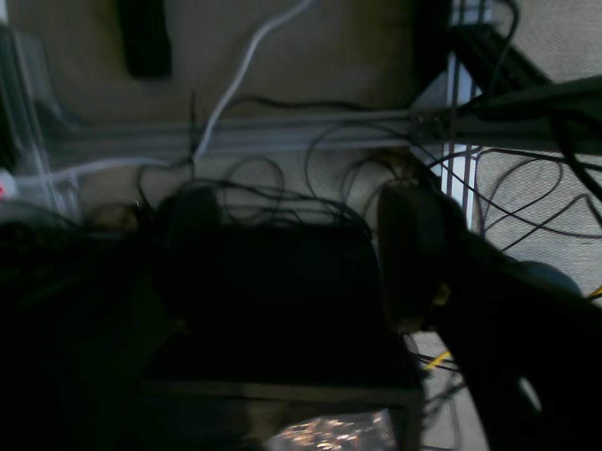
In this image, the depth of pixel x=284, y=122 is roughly 0.68 m.
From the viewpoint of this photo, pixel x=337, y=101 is 0.66 m away.
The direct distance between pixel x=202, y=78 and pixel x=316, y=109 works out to 0.23 m.
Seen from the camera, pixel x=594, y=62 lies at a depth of 0.62 m.
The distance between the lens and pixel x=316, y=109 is 0.67 m.
